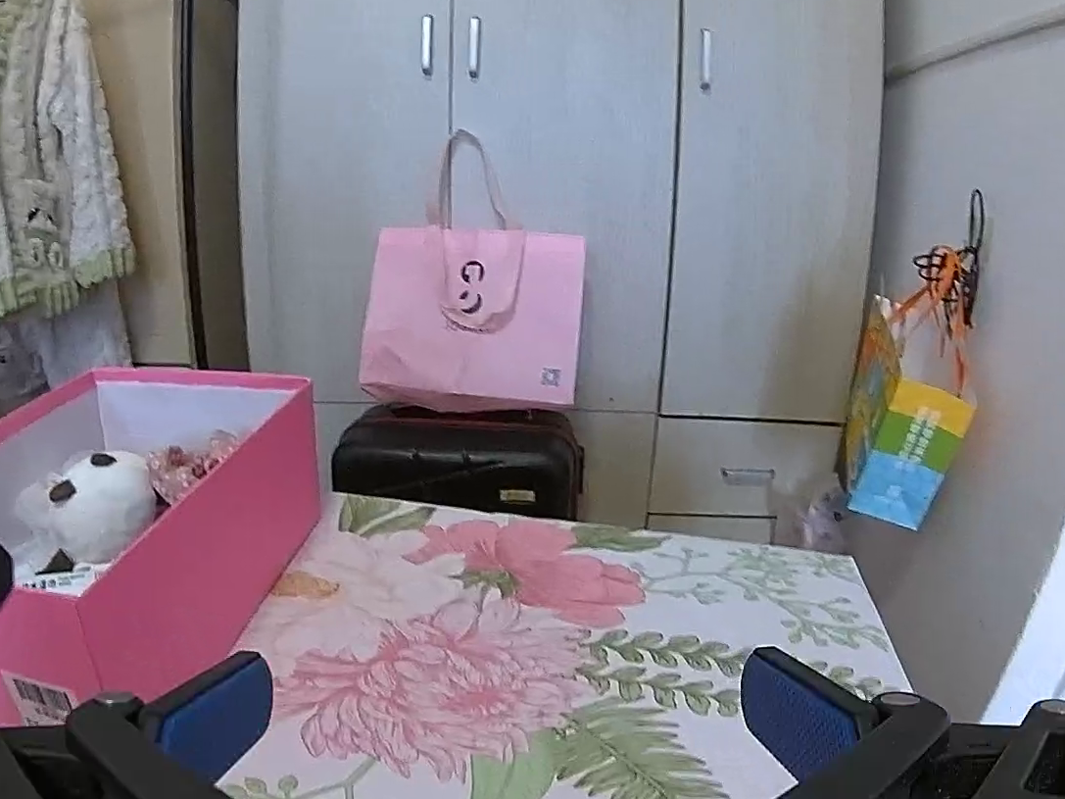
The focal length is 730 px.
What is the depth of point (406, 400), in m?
1.087
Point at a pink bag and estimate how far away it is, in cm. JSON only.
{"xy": [473, 317], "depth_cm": 103.2}
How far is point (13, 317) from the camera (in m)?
0.953
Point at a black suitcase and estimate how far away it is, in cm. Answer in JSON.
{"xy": [506, 463], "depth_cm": 101.4}
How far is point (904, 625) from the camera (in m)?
0.905
